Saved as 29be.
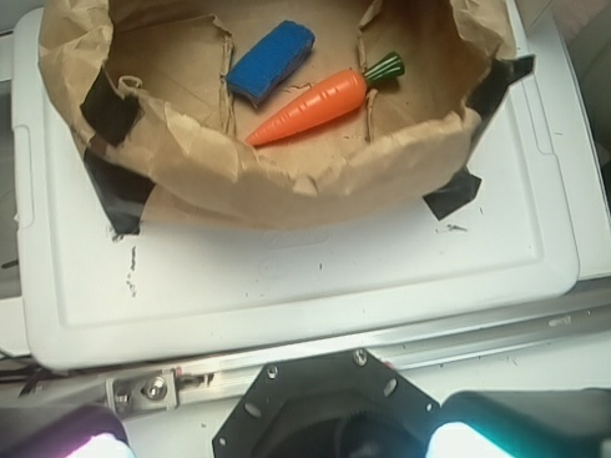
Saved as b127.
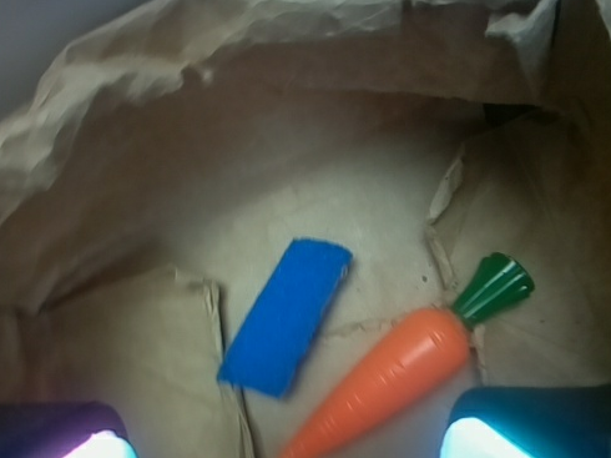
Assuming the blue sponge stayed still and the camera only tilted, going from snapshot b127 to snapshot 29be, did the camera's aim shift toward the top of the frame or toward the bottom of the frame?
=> toward the bottom of the frame
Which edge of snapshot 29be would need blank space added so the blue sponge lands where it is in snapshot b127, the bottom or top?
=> top
